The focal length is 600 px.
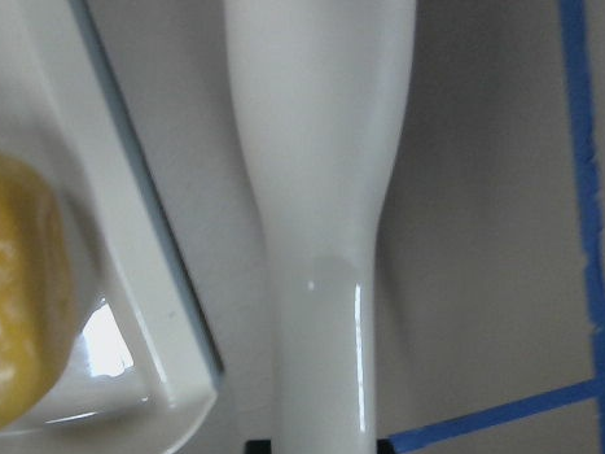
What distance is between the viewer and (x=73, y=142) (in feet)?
0.718

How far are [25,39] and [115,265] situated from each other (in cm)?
8.7

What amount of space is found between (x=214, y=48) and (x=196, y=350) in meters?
0.118

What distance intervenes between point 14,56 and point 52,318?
9.3 cm

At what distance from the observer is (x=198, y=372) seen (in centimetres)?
24.4

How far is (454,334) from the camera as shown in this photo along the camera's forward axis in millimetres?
260

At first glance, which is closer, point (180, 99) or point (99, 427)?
point (180, 99)

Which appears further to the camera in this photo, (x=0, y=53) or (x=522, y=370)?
(x=522, y=370)

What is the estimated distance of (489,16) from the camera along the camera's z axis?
0.745 feet

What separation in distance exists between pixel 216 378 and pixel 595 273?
0.167 m

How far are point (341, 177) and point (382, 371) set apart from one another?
0.157m

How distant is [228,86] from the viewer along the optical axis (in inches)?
8.71

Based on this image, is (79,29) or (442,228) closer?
(79,29)

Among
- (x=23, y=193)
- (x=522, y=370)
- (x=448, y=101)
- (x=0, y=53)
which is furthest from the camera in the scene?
(x=522, y=370)

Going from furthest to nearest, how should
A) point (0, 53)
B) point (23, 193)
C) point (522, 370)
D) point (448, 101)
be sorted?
point (522, 370) → point (448, 101) → point (0, 53) → point (23, 193)

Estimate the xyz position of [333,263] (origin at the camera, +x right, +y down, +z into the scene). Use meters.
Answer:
(0.007, 0.008, 0.127)

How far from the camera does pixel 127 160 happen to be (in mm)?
221

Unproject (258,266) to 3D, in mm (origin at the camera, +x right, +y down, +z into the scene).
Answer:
(-18, 16, 241)

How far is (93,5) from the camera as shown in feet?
0.684

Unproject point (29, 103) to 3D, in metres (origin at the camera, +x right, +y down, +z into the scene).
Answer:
(-0.098, -0.045, 0.214)

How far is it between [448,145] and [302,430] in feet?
0.477

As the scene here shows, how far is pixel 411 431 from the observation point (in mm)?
270

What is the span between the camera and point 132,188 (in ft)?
0.731
